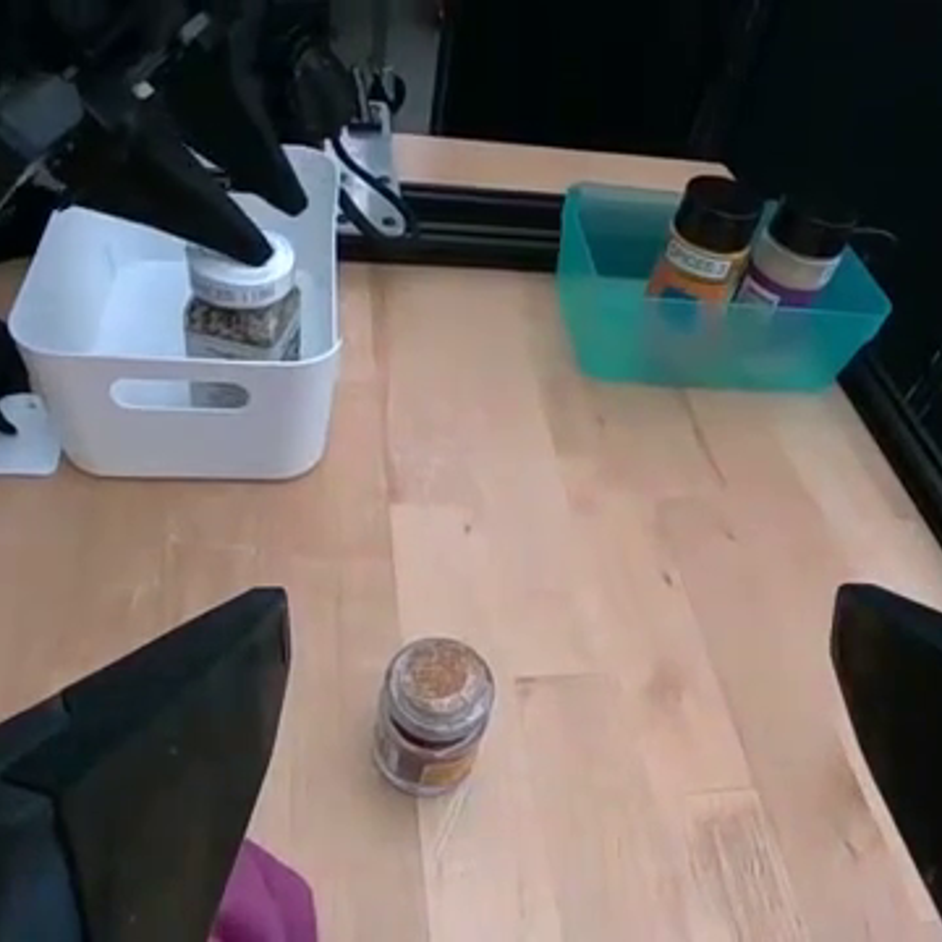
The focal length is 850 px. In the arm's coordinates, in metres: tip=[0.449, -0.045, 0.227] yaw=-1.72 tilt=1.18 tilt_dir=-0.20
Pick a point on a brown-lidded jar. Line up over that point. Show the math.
Brown-lidded jar: pixel (435, 713)
Going straight down, the gripper lands: below the image
Gap right in the image ≈ -0.007 m
Gap up in the image ≈ 0.088 m
Image right, in the arm's axes = (cos(yaw), sin(yaw)) = (cos(-1.72), sin(-1.72)) = (-0.149, -0.989)
Image up, in the arm's axes = (-sin(yaw), cos(yaw)) = (0.989, -0.149)
Move = gap right * image right + gap up * image up = -0.007 * (-0.149, -0.989) + 0.088 * (0.989, -0.149) = (0.088, -0.006) m
New position = tip + move = (0.449, -0.045) + (0.088, -0.006) = (0.537, -0.051) m
Distance to move = sqrt(0.088^2 + (-0.006)^2) = 0.088 m
Lined up before the move (within 0.02 m)? 0.088 >= 0.02, so no
